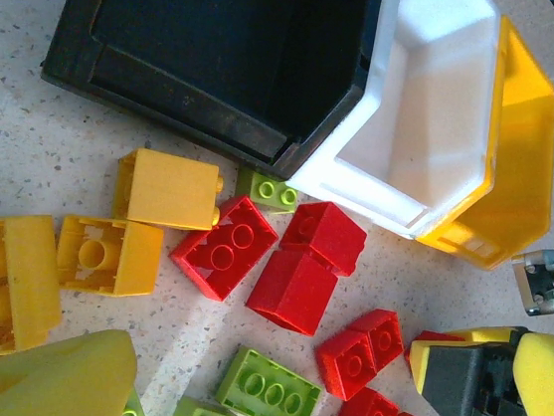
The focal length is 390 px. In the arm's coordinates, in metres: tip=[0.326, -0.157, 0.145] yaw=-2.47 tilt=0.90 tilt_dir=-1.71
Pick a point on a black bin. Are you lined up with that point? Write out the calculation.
Black bin: at (249, 61)
Where the gripper would land if lowered straight down: (144, 297)
Error right in the picture ≈ 0.052 m
Error up in the picture ≈ 0.138 m
Picture right, in the arm's axes = (cos(yaw), sin(yaw)) = (cos(-2.47), sin(-2.47)) = (-0.783, -0.622)
Picture up, in the arm's axes = (-sin(yaw), cos(yaw)) = (0.622, -0.783)
Move = error right × picture right + error up × picture up = 0.052 × (-0.783, -0.622) + 0.138 × (0.622, -0.783) = (0.045, -0.140) m
Target = tip + move = (0.326, -0.157) + (0.045, -0.140) = (0.371, -0.297) m
Length of the move = √(0.045² + (-0.140)²) = 0.147 m
Lined up (within 0.02 m)? 0.147 ≥ 0.02, so no
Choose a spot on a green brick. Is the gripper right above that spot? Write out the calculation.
Green brick: at (262, 389)
Where the gripper would land if lowered straight down: (144, 297)
Error right in the picture ≈ 0.061 m
Error up in the picture ≈ -0.055 m
Picture right, in the arm's axes = (cos(yaw), sin(yaw)) = (cos(-2.47), sin(-2.47)) = (-0.783, -0.622)
Picture up, in the arm's axes = (-sin(yaw), cos(yaw)) = (0.622, -0.783)
Move = error right × picture right + error up × picture up = 0.061 × (-0.783, -0.622) + (-0.055) × (0.622, -0.783) = (-0.082, 0.005) m
Target = tip + move = (0.326, -0.157) + (-0.082, 0.005) = (0.244, -0.152) m
Length of the move = √((-0.082)² + 0.005²) = 0.082 m
Lined up (within 0.02 m)? 0.082 ≥ 0.02, so no
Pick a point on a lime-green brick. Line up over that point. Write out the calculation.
Lime-green brick: at (269, 192)
Where the gripper would land if lowered straight down: (144, 297)
Error right in the picture ≈ 0.058 m
Error up in the picture ≈ 0.056 m
Picture right, in the arm's axes = (cos(yaw), sin(yaw)) = (cos(-2.47), sin(-2.47)) = (-0.783, -0.622)
Picture up, in the arm's axes = (-sin(yaw), cos(yaw)) = (0.622, -0.783)
Move = error right × picture right + error up × picture up = 0.058 × (-0.783, -0.622) + 0.056 × (0.622, -0.783) = (-0.011, -0.080) m
Target = tip + move = (0.326, -0.157) + (-0.011, -0.080) = (0.315, -0.237) m
Length of the move = √((-0.011)² + (-0.080)²) = 0.081 m
Already lined up (within 0.02 m)? 0.081 ≥ 0.02, so no
